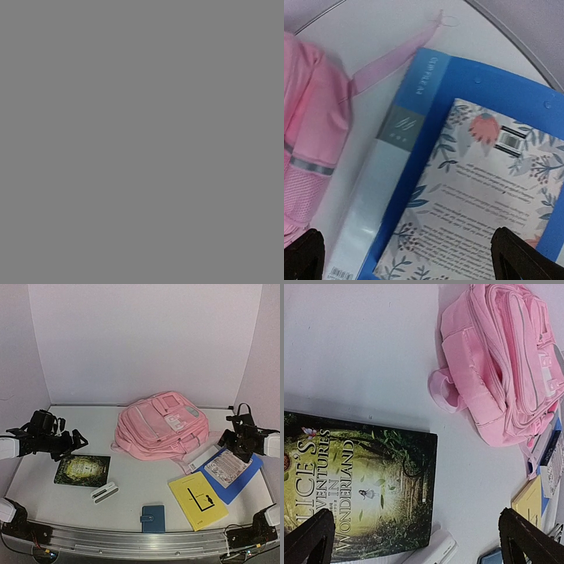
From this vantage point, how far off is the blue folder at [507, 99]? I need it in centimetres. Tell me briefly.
Estimated at 19.4 centimeters.
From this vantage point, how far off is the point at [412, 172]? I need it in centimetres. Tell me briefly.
Estimated at 20.2 centimeters.
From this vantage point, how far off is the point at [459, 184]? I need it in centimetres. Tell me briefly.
Estimated at 17.4 centimeters.
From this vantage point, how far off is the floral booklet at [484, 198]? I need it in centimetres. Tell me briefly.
Estimated at 16.7 centimeters.
